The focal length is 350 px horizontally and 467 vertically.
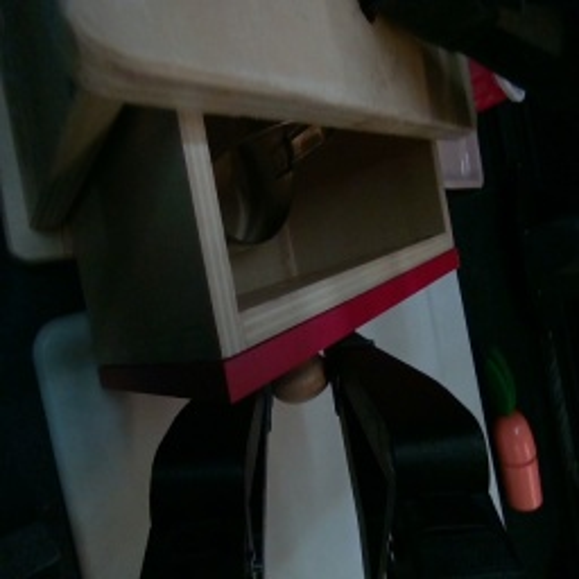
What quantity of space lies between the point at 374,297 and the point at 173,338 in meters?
0.064

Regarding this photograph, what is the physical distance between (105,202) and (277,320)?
6.0cm

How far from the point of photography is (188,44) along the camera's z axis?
6.3 cm

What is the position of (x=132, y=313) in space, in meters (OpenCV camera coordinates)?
(-0.046, 0.005, 0.103)

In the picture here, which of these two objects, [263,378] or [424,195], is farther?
[424,195]

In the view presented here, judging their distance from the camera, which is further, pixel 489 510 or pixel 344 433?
pixel 344 433

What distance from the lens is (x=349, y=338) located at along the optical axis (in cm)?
12.3

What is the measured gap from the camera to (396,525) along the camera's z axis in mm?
75

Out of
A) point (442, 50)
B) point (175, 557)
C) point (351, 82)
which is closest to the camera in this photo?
point (175, 557)

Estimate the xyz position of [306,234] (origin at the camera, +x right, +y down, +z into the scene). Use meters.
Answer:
(0.009, -0.023, 0.196)

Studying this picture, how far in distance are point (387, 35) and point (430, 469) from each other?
0.097 meters

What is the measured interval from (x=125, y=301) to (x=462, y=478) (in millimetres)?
95

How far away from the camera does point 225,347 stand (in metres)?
0.074

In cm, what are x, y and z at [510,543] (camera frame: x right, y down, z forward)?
(4.3, 3.7, 6.8)

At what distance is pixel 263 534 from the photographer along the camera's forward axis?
10.2 centimetres

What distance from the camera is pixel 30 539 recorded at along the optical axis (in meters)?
0.124

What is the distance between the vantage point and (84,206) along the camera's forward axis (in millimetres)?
119

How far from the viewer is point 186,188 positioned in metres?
0.072

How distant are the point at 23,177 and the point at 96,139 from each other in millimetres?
60

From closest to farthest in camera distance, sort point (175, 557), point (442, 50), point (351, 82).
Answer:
1. point (175, 557)
2. point (351, 82)
3. point (442, 50)

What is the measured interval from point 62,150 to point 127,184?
0.055 feet

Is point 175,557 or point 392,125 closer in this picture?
point 175,557

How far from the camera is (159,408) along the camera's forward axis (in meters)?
0.158
